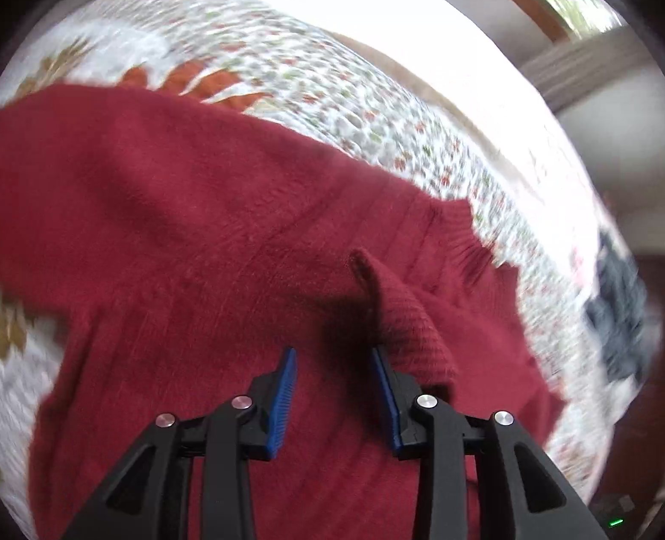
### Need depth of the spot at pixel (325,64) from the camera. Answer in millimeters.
209

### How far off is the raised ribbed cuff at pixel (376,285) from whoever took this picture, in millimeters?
131

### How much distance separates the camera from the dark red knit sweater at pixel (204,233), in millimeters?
125

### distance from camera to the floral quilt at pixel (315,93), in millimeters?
194

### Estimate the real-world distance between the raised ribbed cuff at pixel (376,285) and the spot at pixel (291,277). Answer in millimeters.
46

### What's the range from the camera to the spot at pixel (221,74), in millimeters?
155

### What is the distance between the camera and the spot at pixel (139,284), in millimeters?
106

